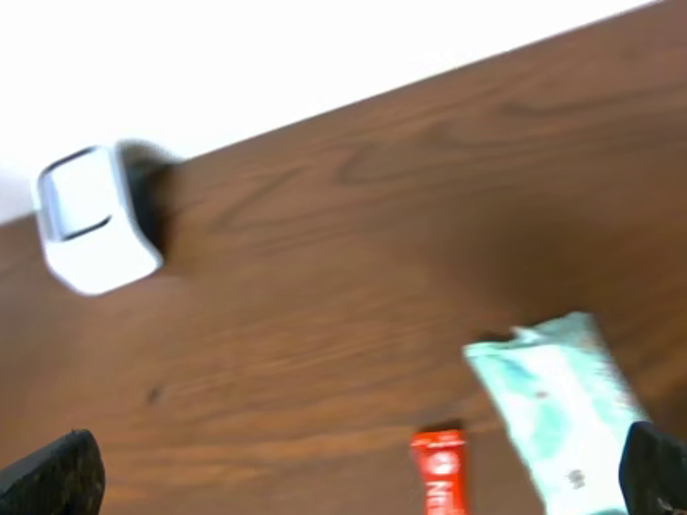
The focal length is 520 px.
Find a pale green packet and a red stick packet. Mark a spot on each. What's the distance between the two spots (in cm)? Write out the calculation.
Pale green packet: at (549, 374), depth: about 33.8 cm
Red stick packet: at (439, 445), depth: about 35.9 cm
Difference in the image plane: about 8.7 cm
Depth difference = 35.9 - 33.8 = 2.1 cm
Distance = sqrt(difference in the image plane^2 + depth difference^2) = sqrt(8.7^2 + 2.1^2) = 8.9 cm
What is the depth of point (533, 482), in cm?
33.6
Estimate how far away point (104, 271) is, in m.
0.500
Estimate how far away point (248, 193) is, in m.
0.530
